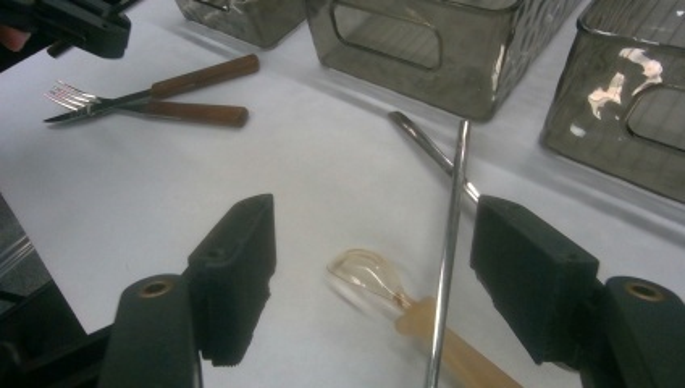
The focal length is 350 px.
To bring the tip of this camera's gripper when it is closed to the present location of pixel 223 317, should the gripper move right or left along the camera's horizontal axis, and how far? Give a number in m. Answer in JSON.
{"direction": "left", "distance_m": 0.032}

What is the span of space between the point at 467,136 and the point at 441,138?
1.6cm

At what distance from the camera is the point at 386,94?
0.260 meters

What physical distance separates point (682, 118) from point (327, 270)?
175 mm

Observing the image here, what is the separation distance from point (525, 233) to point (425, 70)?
16.8cm

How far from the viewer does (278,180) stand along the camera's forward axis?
0.233 m

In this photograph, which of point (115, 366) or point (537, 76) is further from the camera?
point (537, 76)

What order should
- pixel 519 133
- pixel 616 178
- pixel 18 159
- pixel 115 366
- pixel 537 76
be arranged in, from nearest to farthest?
pixel 115 366 → pixel 616 178 → pixel 519 133 → pixel 537 76 → pixel 18 159

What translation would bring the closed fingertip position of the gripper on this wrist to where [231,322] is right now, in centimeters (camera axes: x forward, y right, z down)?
(-4.4, -3.0, 1.9)

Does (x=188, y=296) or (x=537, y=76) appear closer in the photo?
(x=188, y=296)

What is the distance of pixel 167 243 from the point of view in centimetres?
22.1

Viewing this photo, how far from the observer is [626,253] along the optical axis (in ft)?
0.549

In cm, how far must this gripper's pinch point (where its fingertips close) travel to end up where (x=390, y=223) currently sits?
9.0

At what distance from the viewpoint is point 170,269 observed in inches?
8.25

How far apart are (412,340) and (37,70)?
472 millimetres

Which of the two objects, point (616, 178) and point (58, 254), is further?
point (58, 254)

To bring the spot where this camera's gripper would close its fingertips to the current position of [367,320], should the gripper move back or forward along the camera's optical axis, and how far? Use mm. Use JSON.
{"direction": "forward", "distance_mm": 60}

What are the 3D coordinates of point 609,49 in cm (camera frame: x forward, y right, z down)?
(14.6, 11.2, -6.1)

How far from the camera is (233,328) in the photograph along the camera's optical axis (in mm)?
69

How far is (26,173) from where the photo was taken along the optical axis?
286 millimetres

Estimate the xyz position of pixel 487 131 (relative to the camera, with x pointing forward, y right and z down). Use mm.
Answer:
(224, 93, -40)

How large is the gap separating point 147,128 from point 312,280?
204 mm

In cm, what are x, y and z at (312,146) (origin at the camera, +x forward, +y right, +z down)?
(24.5, -2.0, -3.3)

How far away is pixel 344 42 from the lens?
252 mm

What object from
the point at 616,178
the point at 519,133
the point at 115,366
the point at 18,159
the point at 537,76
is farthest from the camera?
the point at 18,159

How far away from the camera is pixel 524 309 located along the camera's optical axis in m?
0.077

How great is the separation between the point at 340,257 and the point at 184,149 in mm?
156
